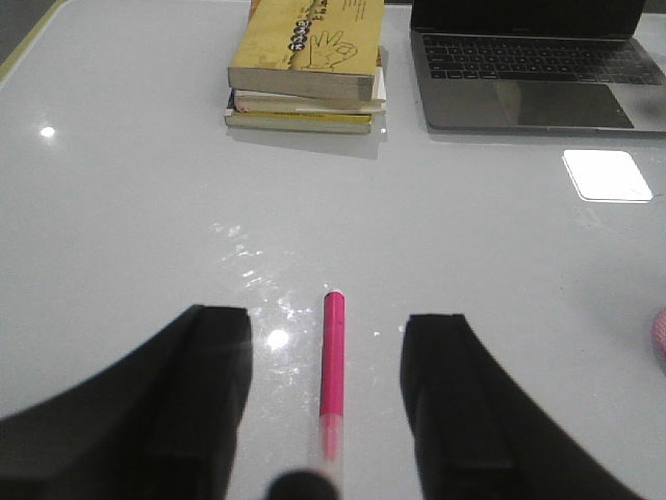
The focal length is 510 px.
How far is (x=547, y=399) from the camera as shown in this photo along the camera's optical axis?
1.150ft

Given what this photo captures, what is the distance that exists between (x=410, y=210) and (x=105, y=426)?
1.357 feet

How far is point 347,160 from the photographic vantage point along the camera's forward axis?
51.1cm

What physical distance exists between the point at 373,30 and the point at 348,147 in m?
0.134

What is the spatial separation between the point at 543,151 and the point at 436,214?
155 mm

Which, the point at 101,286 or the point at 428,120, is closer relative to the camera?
the point at 101,286

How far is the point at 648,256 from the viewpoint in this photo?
1.441 feet

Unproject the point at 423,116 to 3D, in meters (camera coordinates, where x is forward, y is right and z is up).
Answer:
(0.567, 0.099, 0.123)

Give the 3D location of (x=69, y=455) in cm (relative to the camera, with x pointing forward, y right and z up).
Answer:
(6.1, -3.1, -2.7)

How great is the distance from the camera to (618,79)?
2.014 feet

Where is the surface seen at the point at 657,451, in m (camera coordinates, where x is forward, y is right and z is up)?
(0.329, 0.207, -0.144)

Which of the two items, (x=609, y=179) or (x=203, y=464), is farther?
(x=609, y=179)

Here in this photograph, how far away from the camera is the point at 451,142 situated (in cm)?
53.7

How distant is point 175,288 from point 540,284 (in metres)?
0.292

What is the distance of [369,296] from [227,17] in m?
0.489

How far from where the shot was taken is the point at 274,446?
322mm

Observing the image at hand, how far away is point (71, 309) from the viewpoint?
384 millimetres

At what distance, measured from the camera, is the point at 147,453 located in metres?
0.075

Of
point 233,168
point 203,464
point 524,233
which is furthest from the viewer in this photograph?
point 233,168

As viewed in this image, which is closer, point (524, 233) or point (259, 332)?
point (259, 332)

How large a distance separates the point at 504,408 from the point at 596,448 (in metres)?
0.307

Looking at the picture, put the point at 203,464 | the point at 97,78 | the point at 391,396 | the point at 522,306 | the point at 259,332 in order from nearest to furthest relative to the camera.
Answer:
the point at 203,464 < the point at 391,396 < the point at 259,332 < the point at 522,306 < the point at 97,78

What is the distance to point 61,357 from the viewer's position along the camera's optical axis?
0.358 metres
